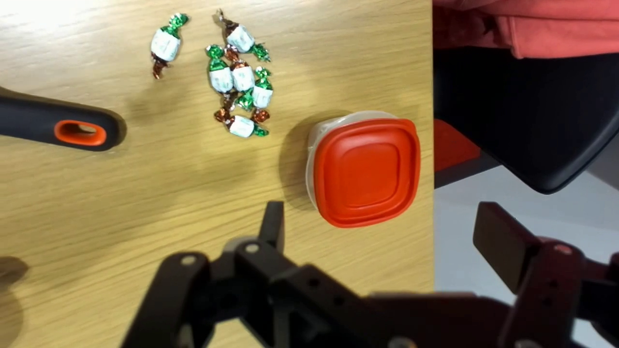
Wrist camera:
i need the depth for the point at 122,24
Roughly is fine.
It's about 305mm away.
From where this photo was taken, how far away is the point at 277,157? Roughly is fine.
Approximately 407mm.
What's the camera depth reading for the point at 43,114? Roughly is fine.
Maybe 291mm.
